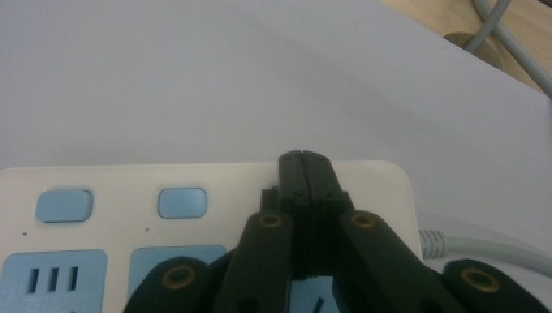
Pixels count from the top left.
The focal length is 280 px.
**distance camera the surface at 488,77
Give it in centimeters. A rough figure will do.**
Roughly 17 cm.

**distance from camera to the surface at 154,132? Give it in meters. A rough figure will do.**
Roughly 0.14 m.

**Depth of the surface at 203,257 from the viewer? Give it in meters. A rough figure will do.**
Roughly 0.10 m.

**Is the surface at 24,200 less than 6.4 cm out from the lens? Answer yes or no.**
No.

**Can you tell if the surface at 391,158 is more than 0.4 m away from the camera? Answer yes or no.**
No.

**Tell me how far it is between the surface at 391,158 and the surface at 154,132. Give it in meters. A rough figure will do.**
Roughly 0.13 m.

